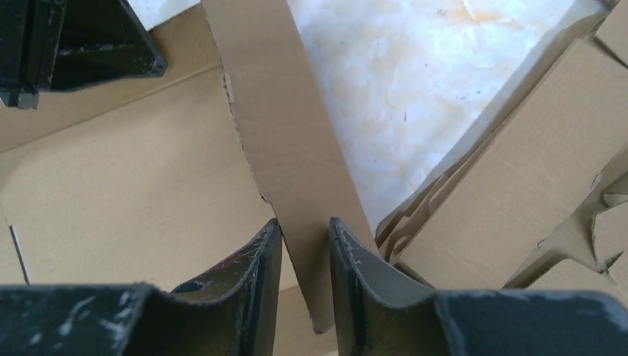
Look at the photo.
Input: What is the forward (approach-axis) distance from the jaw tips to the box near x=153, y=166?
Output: Roughly 9.1 cm.
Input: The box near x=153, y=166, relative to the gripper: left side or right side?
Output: Left, I think.
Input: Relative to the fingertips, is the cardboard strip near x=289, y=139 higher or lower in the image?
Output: In the image, the cardboard strip near x=289, y=139 appears higher than the fingertips.
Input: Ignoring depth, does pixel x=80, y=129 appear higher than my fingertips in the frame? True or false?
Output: True.
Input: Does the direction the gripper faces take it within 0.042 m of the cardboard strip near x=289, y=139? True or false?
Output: true
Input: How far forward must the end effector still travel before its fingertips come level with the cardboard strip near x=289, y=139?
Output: About 3.3 cm along the axis.
